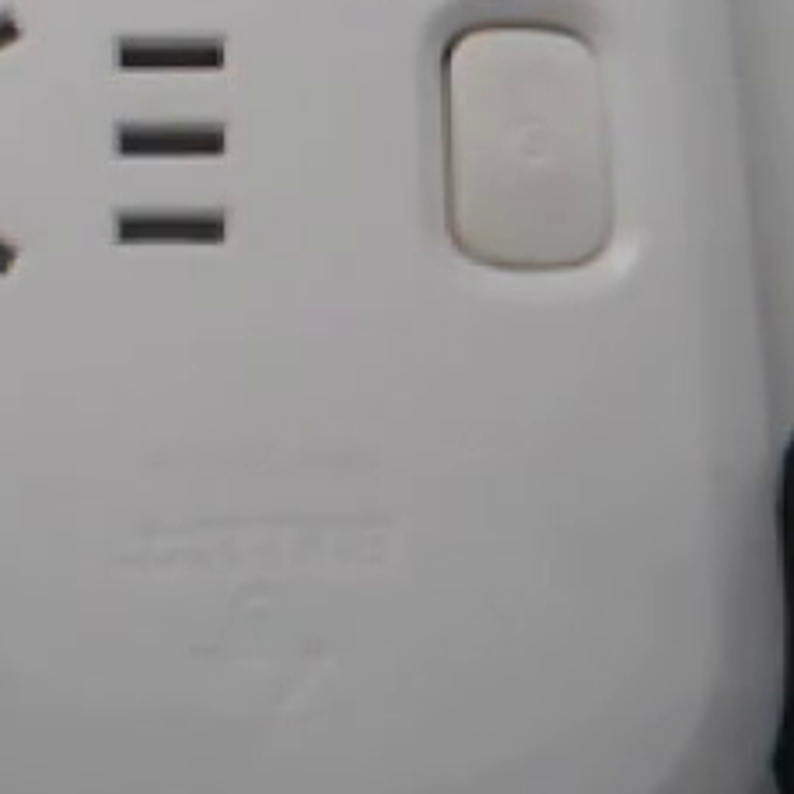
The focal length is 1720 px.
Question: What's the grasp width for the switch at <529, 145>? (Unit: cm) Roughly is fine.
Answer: The switch at <529, 145> measures 1 cm across.

